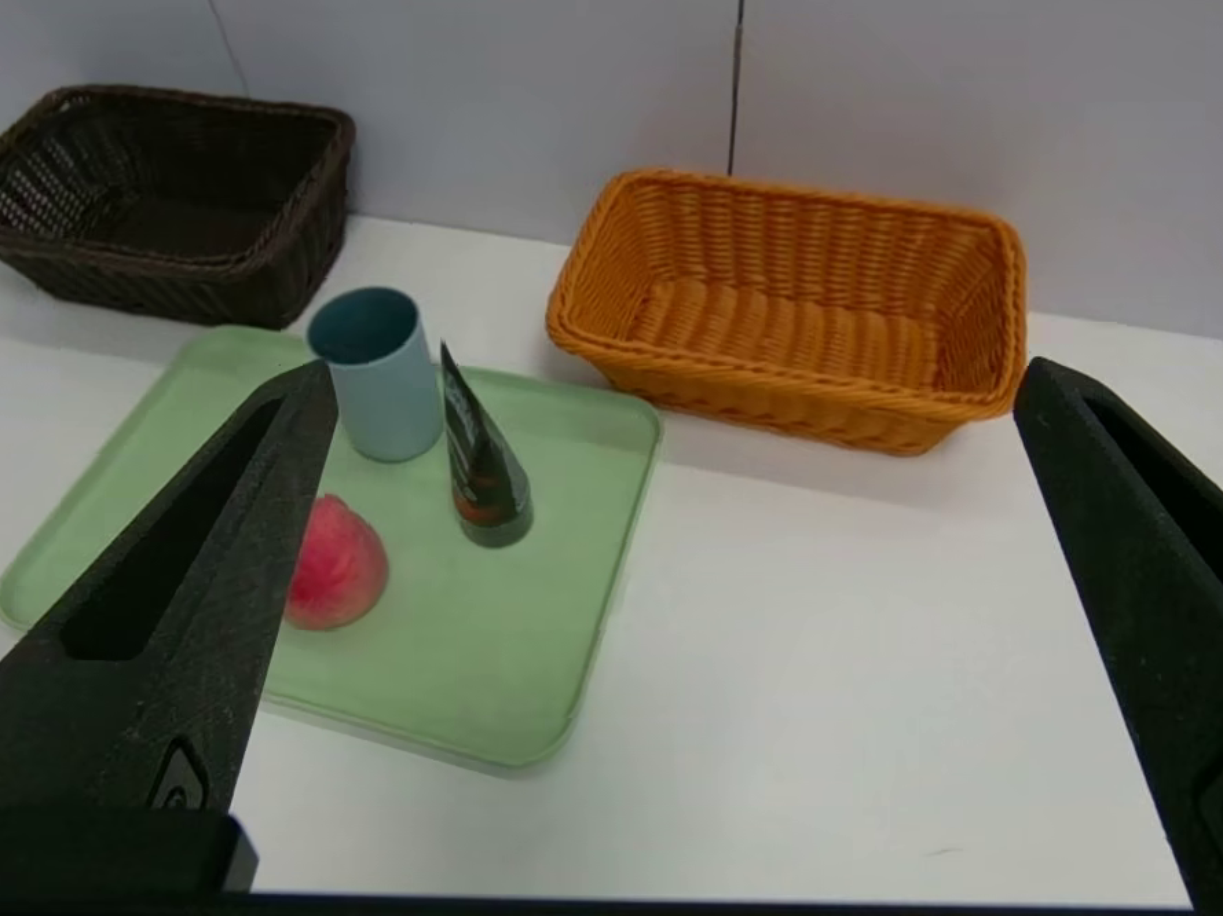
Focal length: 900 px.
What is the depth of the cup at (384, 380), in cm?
59.2
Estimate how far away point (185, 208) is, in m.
0.81
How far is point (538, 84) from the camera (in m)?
0.65
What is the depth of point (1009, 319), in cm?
54.5
